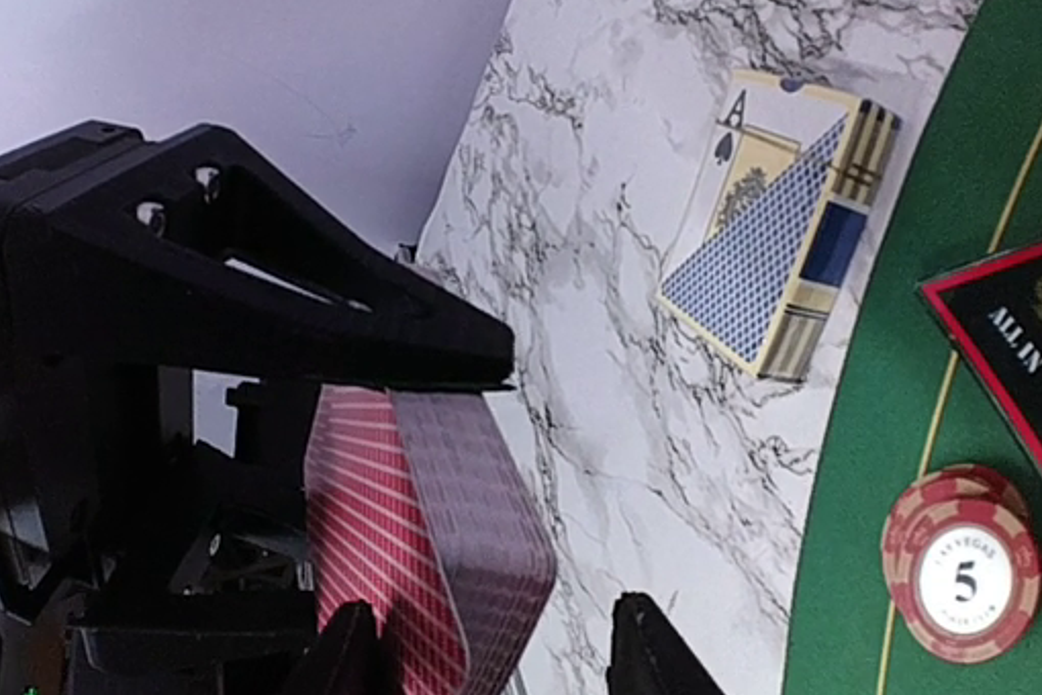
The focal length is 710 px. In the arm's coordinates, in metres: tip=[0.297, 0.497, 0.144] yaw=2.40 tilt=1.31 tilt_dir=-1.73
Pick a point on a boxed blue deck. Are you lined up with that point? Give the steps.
Boxed blue deck: at (777, 250)
Where the gripper would land if it went straight down: (497, 631)
Offset right in the picture ≈ -0.025 m (as if seen from straight overhead; perspective puts the point's pixel right of the landing spot)
Offset up in the picture ≈ 0.103 m
Picture right, in the arm's axes = (cos(yaw), sin(yaw)) = (cos(2.40), sin(2.40)) = (-0.737, 0.675)
Picture up, in the arm's axes = (-sin(yaw), cos(yaw)) = (-0.675, -0.737)
Move = offset right × picture right + offset up × picture up = -0.025 × (-0.737, 0.675) + 0.103 × (-0.675, -0.737) = (-0.051, -0.093) m
Target = tip + move = (0.297, 0.497) + (-0.051, -0.093) = (0.246, 0.404) m
Distance to move = √((-0.051)² + (-0.093)²) = 0.106 m
Lined up (within 0.02 m)? 0.106 ≥ 0.02, so no
